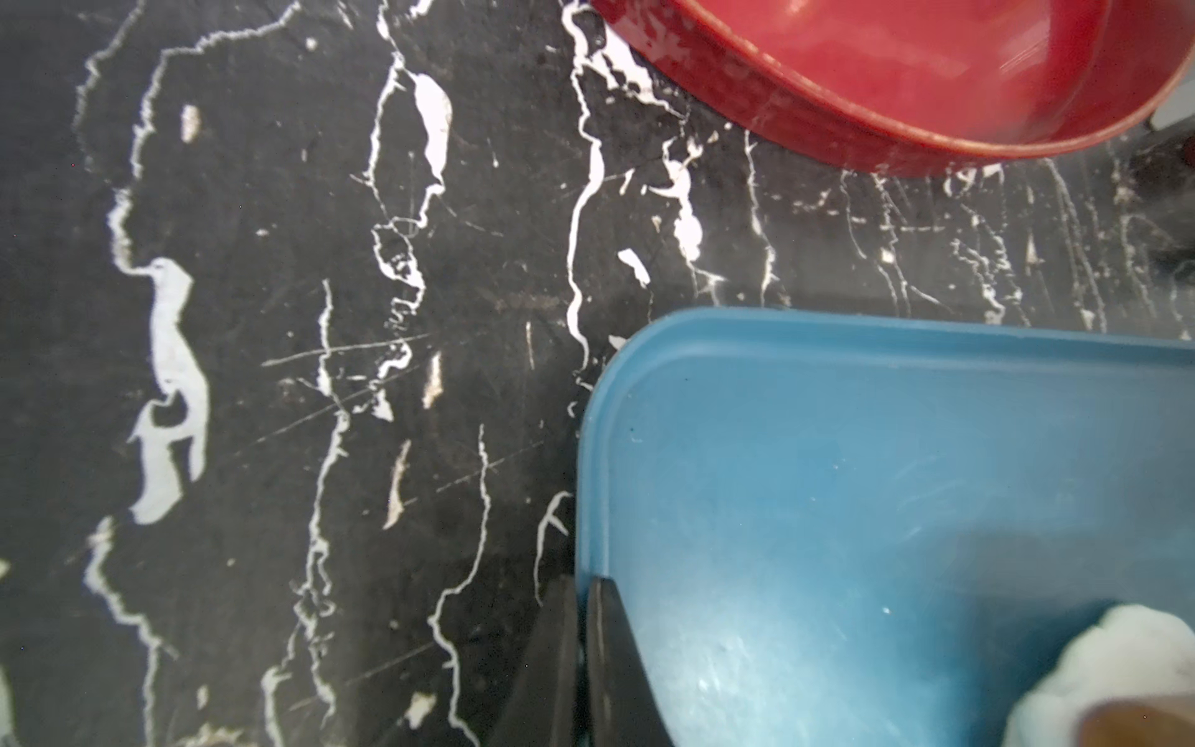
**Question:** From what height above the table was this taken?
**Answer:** about 106 millimetres

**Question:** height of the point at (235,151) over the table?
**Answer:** about 0 millimetres

